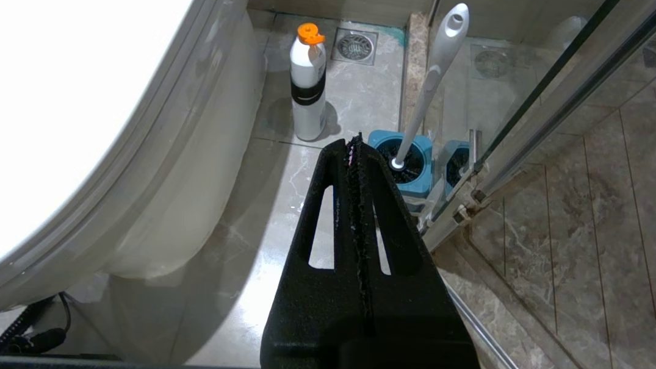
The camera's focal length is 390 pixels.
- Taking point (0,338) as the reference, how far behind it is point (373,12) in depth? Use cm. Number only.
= 28.5
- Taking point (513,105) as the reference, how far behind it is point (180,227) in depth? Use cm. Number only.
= 29.1
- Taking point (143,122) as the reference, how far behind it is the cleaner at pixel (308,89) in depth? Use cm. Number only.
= 31.1
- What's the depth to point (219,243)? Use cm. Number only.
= 71.0
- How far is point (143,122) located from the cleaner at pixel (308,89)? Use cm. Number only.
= 35.2
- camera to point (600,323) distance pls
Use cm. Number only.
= 65.2
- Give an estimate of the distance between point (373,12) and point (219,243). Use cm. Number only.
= 61.7
